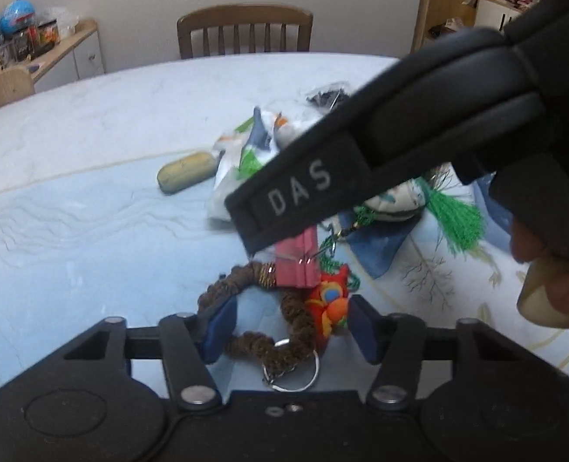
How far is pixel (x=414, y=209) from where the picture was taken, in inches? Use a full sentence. The z-distance from the camera to pixel (x=414, y=209) is 8.8 in.
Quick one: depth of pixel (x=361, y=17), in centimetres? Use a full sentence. In camera coordinates, pixel (x=361, y=17) has a depth of 107.5 cm.
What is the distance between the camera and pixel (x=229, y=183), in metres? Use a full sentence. The z-distance from the camera to pixel (x=229, y=183) is 0.201 m.
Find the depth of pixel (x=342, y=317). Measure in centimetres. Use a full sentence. Along the camera's viewing axis, pixel (x=342, y=317) is 16.9 cm out.
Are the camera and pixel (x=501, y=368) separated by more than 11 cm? No
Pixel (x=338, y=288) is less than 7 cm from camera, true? No
